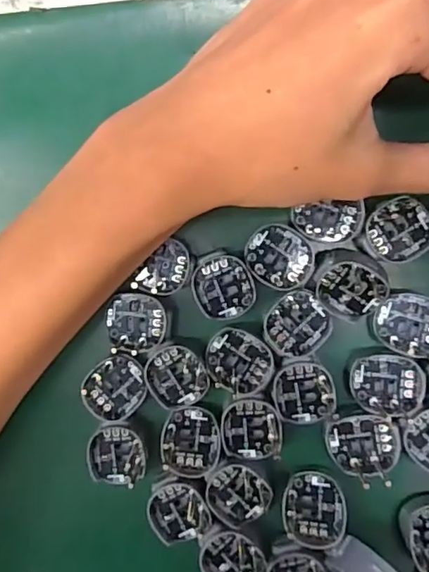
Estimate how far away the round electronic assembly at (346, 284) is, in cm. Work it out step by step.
Opposite edges: (313, 283), (389, 284)
Actual size ≈ 3.0 cm
Size in pixels = √((389 - 313)² + (284 - 283)²) = 76 px
Focal length ≈ 520 px
Distance from the camera = focal length × actual size / size in pixels = 520 × 3.0 / 76 = 20.5 cm
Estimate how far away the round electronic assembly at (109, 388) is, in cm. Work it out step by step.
Opposite edges: (113, 354), (113, 421)
Actual size ≈ 2.9 cm
Size in pixels = 421 - 354 = 67 px
Distance from the camera = focal length × actual size / size in pixels = 520 × 2.9 / 67 = 22.5 cm
